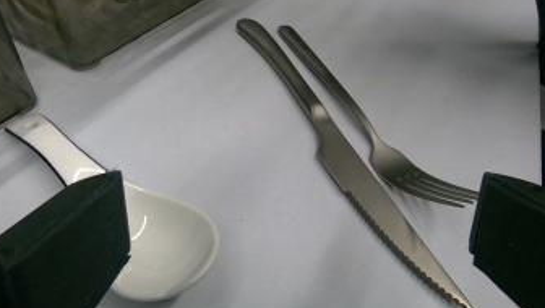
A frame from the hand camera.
Looking at the white ceramic spoon located at (159,240) and the steel knife located at (362,177), the one further back is the steel knife.
The camera sees the spot at (432,36) at a depth of 30.7 centimeters.
Of the spot at (271,274) and the spot at (471,218), the more remote from the camera is the spot at (471,218).
